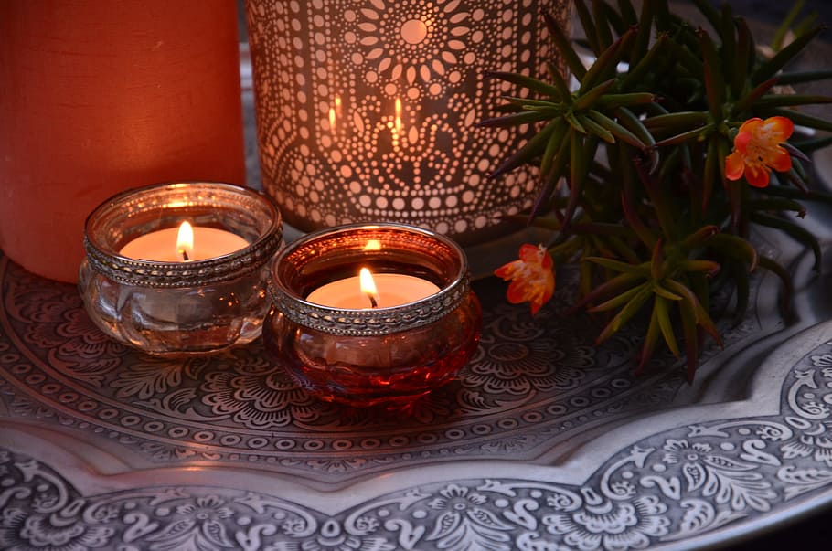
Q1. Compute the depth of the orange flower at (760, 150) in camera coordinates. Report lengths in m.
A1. 0.447 metres, roughly.

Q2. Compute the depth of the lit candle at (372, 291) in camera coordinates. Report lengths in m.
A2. 0.473 metres, roughly.

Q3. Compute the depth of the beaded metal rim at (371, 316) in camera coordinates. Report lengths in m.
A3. 0.435 metres, roughly.

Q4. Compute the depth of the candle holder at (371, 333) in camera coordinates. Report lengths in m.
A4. 0.437 metres, roughly.

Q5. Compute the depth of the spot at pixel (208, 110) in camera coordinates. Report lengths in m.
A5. 0.521 metres, roughly.

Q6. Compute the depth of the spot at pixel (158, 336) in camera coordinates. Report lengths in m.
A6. 0.478 metres, roughly.

